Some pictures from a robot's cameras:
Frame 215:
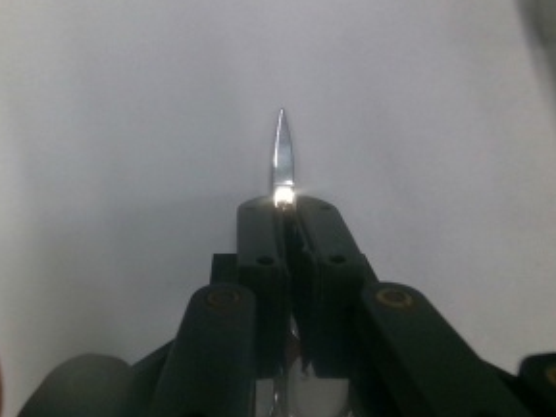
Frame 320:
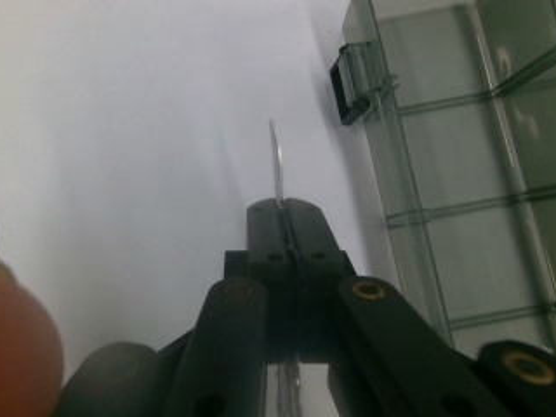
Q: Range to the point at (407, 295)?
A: about 16.2cm
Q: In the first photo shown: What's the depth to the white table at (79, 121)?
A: about 11.4cm
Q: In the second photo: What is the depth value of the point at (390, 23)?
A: about 18.0cm
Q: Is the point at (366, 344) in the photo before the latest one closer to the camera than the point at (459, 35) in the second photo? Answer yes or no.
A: yes
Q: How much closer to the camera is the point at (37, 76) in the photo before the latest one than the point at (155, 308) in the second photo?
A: 5.5cm
